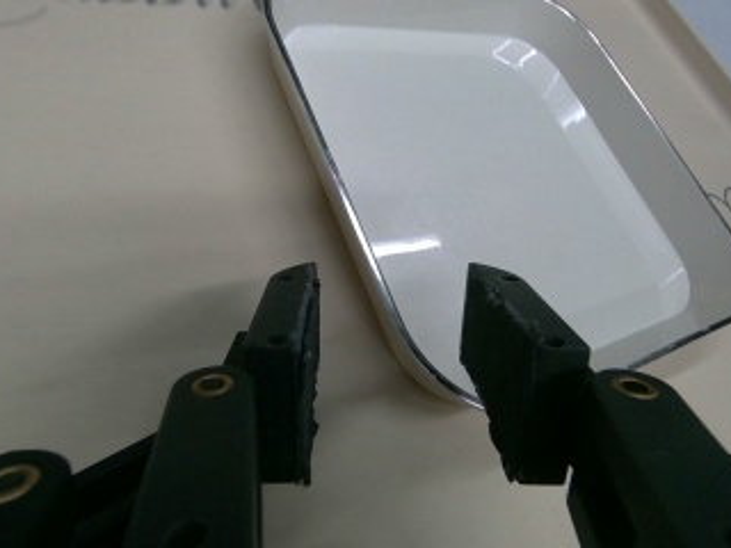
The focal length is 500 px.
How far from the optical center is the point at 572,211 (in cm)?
19.4

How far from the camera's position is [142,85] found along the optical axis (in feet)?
0.470

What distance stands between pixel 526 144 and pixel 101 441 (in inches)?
7.04

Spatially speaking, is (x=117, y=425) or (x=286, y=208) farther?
(x=286, y=208)

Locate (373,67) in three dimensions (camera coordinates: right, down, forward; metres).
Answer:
(0.003, -0.078, 0.187)

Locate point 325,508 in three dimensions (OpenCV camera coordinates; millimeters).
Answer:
(-9, 53, 111)

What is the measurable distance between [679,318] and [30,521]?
8.14 inches

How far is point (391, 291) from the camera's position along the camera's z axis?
0.145m

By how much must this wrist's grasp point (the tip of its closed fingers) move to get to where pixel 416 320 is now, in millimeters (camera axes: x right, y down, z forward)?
(9, 6, 30)

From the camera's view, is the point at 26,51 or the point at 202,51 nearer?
the point at 26,51

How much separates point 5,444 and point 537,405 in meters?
0.098

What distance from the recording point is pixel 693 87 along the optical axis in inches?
11.24

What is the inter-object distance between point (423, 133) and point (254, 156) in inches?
2.59

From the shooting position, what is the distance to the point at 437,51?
0.207 metres

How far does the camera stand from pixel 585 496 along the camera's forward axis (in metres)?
0.069

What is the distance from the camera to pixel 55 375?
0.332ft

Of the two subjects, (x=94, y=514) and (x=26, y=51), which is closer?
(x=94, y=514)

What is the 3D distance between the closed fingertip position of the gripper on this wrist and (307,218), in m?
0.045

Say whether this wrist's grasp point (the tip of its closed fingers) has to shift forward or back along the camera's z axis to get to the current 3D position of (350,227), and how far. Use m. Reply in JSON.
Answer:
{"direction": "forward", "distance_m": 0.021}

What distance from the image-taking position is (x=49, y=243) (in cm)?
11.3

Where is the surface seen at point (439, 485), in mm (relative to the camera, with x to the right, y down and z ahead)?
(18, 53, 124)

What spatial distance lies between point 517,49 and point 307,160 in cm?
13.8

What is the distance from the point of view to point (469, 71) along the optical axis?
0.689ft

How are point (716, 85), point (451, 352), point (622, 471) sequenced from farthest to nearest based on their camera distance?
point (716, 85)
point (451, 352)
point (622, 471)

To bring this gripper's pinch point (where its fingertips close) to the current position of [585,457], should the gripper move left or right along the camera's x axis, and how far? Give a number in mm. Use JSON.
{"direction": "right", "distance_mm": 25}

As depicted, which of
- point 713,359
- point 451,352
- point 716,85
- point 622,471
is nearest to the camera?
point 622,471
